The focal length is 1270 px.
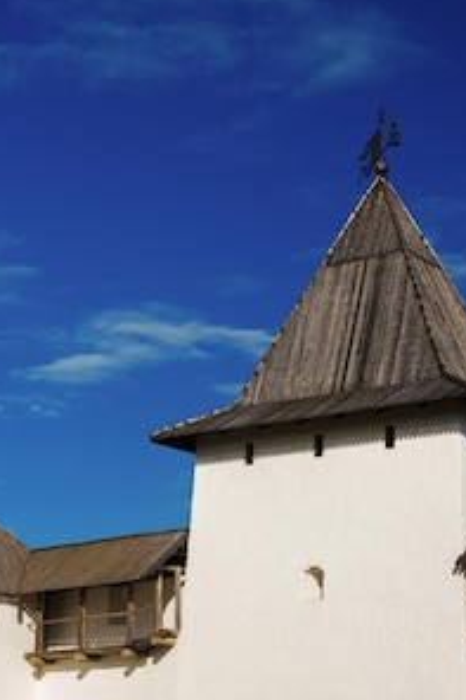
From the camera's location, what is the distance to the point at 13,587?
89.0ft

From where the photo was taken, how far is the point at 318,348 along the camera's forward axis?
2365 cm

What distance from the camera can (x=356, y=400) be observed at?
21.5 m

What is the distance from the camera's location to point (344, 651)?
20.6m

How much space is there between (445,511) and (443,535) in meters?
0.38

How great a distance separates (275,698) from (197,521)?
3.65 m

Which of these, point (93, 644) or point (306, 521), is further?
point (93, 644)

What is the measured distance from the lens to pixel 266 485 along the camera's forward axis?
22474 millimetres

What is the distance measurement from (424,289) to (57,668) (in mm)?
10991

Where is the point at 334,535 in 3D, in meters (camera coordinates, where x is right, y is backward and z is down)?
(1.70, -21.27, 3.12)

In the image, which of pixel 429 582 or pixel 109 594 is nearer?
pixel 429 582

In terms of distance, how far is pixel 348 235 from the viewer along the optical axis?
25316mm

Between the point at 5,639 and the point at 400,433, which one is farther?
the point at 5,639

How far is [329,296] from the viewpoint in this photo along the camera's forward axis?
2450 cm

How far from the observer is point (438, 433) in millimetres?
20602

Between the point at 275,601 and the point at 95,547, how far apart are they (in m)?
6.00

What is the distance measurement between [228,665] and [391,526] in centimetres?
397

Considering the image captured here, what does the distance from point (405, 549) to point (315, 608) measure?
194 centimetres

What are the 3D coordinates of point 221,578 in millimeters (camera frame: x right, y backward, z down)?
(-213, -22583, 4093)

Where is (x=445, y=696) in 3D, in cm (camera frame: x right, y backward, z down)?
(322, -1923, 526)

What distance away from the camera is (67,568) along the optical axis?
26557 millimetres
